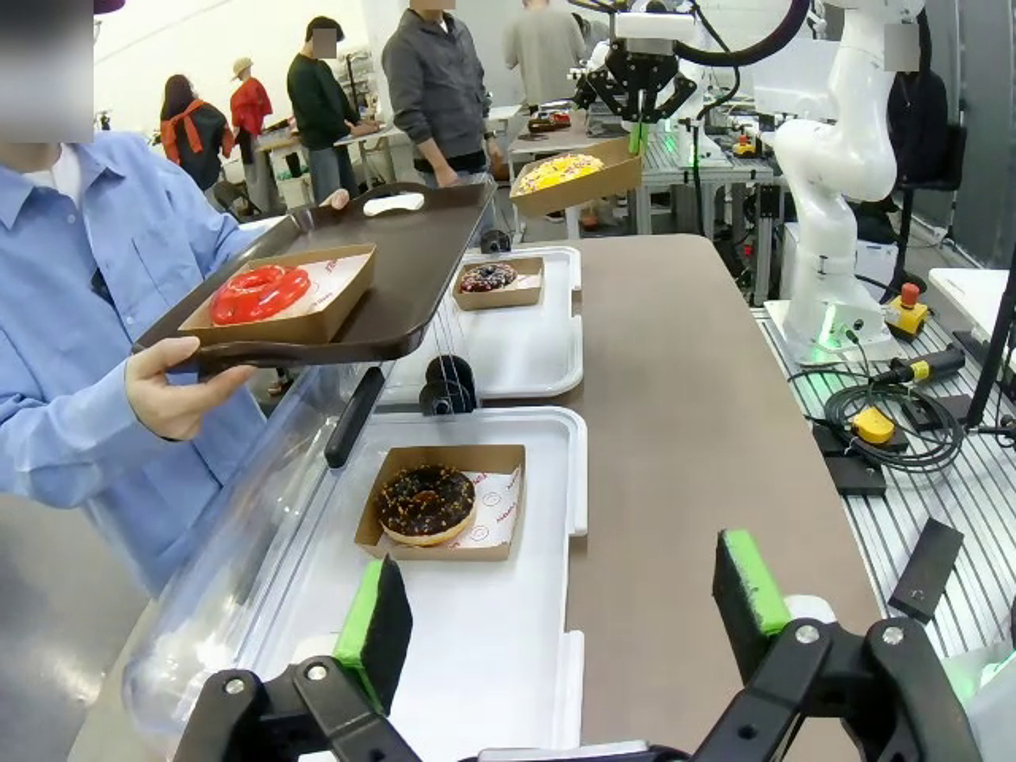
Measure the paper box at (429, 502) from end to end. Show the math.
Physical size ≈ 14.6 cm
Edge pixels: (367, 502), (523, 502)
Size in pixels = 523 − 367 = 156 px
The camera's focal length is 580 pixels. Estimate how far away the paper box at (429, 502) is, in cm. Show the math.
Depth = focal length × physical size ÷ size in pixels = 580 × 14.6 ÷ 156 = 54.3 cm
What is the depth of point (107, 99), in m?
4.296
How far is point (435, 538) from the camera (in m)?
0.482
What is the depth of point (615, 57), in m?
0.536
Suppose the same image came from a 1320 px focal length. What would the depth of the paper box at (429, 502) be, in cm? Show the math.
Depth = focal length × physical size ÷ size in pixels = 1320 × 14.6 ÷ 156 = 123.5 cm
